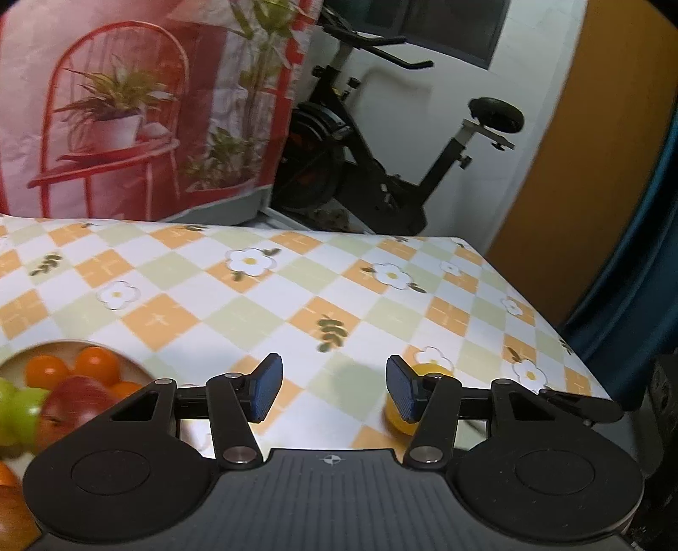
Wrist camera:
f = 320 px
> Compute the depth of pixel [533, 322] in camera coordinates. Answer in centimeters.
41.0
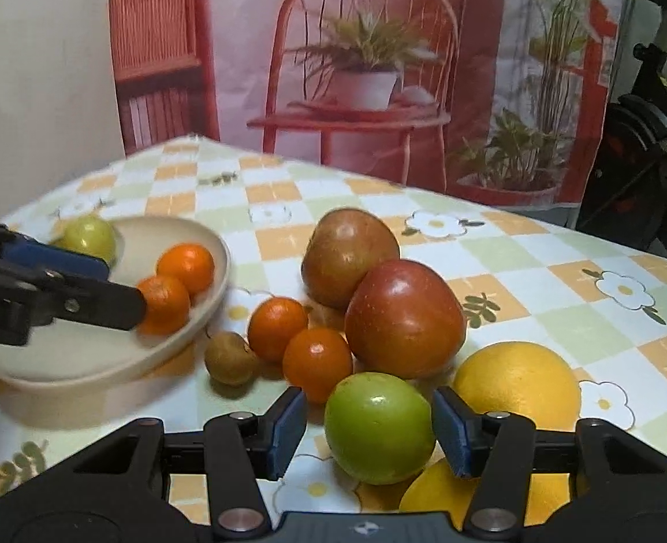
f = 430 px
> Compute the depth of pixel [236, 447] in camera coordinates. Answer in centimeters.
8.1
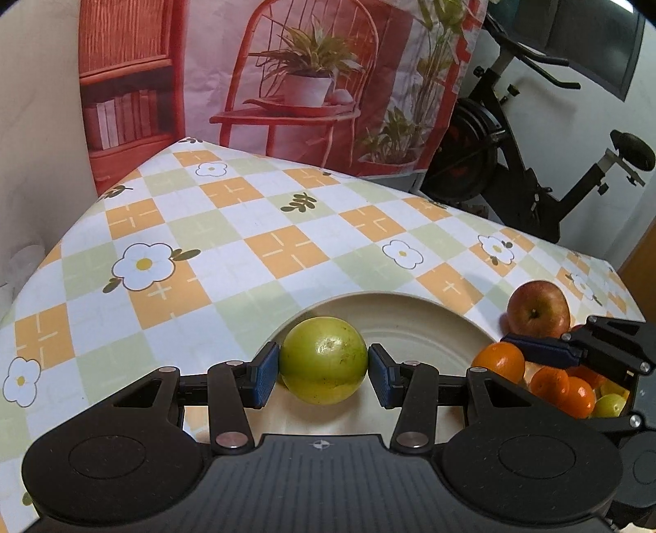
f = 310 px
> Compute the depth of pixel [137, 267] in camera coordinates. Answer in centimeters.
21.5
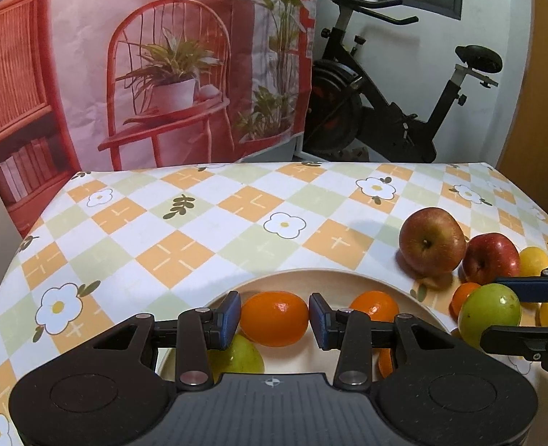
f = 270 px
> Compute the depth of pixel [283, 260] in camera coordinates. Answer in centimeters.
23.6
